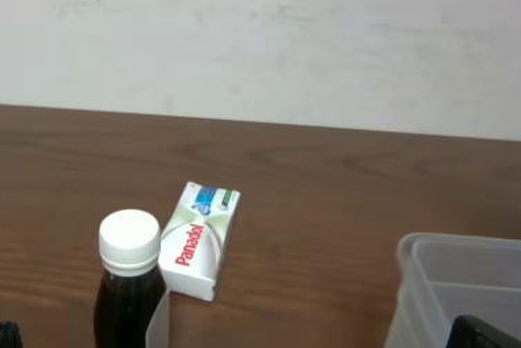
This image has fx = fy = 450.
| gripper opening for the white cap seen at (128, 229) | 2.9 cm |
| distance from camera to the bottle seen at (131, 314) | 22.4 cm |
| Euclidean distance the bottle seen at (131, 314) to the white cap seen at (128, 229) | 4.4 cm |
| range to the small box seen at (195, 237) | 34.8 cm |
